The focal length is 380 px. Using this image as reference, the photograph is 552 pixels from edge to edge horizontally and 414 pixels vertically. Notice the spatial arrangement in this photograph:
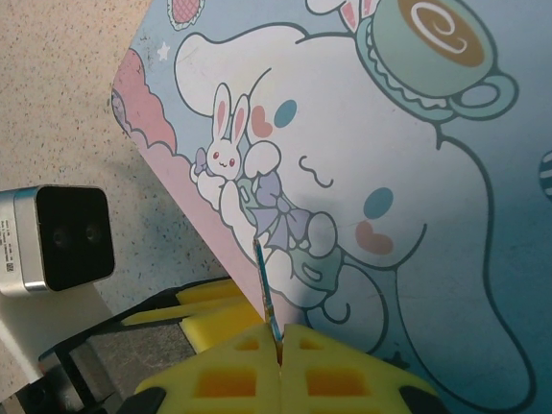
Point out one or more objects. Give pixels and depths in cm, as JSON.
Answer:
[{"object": "key", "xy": [266, 289], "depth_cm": 9.6}]

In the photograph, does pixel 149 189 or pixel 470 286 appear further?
pixel 149 189

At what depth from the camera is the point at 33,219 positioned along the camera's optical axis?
141mm

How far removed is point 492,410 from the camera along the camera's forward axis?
0.071m

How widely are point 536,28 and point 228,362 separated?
0.083 metres

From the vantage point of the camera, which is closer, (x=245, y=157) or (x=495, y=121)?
(x=495, y=121)

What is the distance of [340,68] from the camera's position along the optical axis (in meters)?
0.088

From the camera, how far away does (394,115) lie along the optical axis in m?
0.081

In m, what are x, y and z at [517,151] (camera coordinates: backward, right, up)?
(-0.068, 0.044, 0.010)

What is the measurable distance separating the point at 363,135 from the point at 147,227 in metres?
0.190

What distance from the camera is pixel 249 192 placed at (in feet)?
0.348

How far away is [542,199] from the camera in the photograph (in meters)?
0.066

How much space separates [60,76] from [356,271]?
31.3 centimetres

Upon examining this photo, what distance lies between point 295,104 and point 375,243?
0.040 meters

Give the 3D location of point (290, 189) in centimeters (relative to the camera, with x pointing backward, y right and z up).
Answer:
(-9.8, 0.4, 0.4)

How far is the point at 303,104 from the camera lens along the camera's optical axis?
0.309 feet

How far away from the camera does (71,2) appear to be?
11.58 inches

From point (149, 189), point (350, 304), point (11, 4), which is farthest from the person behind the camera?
point (11, 4)
